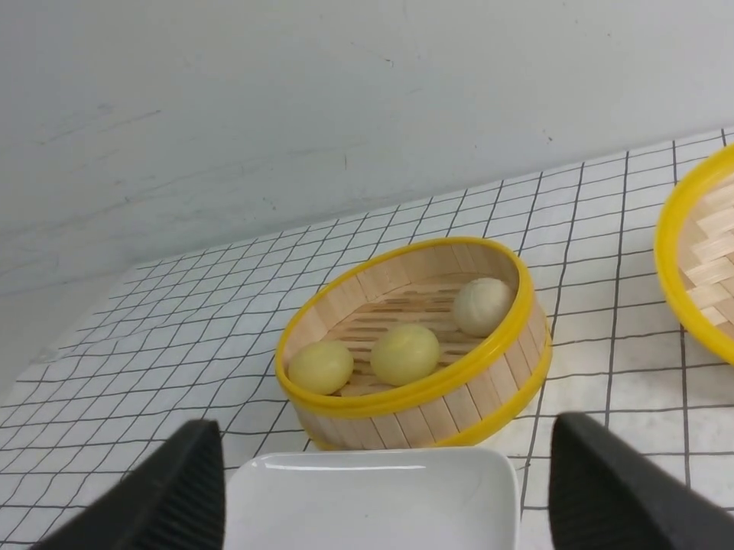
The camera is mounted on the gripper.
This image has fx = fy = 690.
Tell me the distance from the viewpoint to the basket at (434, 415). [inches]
It's 19.2 inches away.
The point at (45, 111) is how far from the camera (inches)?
Around 41.9 inches.
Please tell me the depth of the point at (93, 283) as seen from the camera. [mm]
Close to 1259 millimetres.
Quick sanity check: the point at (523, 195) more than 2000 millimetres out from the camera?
no
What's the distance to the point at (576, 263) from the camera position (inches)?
I'd estimate 25.7 inches.
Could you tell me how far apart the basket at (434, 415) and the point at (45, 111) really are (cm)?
Roughly 86.4 centimetres.
